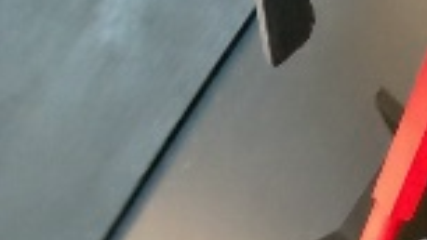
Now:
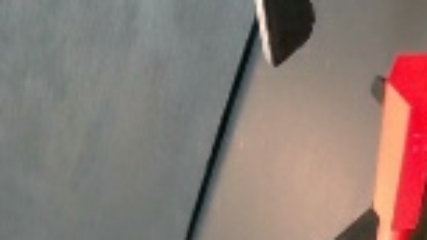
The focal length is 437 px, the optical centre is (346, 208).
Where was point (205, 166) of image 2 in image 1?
[137, 180]
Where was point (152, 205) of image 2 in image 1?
[59, 209]
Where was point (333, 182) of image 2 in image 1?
[295, 208]
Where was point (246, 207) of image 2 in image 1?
[183, 229]
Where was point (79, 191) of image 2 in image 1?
out of view
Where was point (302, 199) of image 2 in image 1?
[256, 223]
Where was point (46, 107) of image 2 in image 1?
out of view
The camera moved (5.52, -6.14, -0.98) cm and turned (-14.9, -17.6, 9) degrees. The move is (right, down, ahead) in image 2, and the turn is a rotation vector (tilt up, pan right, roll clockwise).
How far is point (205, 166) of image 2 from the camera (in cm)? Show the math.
In image 1: (137, 180)
Lens distortion: small, but non-square pixels can throw off triangulation
Estimated depth ~ 35.6 cm
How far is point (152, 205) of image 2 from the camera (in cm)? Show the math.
In image 1: (59, 209)
Lens distortion: small
Corrected for the turn = (59, 209) rotated by (14.9, 17.6, -9) degrees = (214, 131)
Shift in y = 131 - 205 = -74 px
Pixels from centre = 131 - 208 = -77 px
Depth = (focal length * move down - pixels from centre * move ahead) / shift = (437 * (-6.14) - (-77) * (-0.98)) / (-74) = (-2683.18 - 75.46) / (-74) = -2758.64 / (-74) = 37.3 cm
